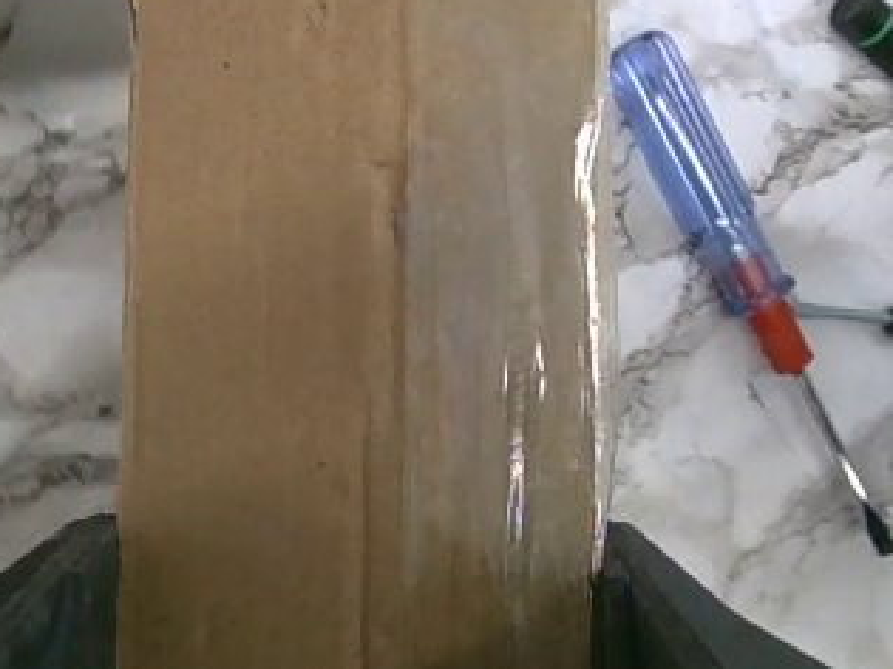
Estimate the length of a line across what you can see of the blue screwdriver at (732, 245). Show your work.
True size ≈ 19.7 cm
Endpoints: (629, 40), (887, 554)
Size in the image = √((887 - 629)² + (554 - 40)²) = 575 px
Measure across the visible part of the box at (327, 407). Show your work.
True size ≈ 5.5 cm
Endpoints: (125, 405), (602, 411)
Size in the image = √((602 - 125)² + (411 - 405)²) = 477 px
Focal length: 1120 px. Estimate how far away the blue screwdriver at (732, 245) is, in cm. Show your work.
Depth = focal length · true size / size in the image = 1120 · 19.7 / 575 = 38.4 cm
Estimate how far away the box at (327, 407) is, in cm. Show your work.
Depth = focal length · true size / size in the image = 1120 · 5.5 / 477 = 12.9 cm
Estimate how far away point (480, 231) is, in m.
0.125
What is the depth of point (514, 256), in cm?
12.5
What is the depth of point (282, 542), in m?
0.124
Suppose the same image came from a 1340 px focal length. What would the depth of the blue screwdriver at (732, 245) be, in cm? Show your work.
Depth = focal length · true size / size in the image = 1340 · 19.7 / 575 = 45.9 cm
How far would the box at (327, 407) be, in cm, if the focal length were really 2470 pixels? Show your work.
Depth = focal length · true size / size in the image = 2470 · 5.5 / 477 = 28.5 cm
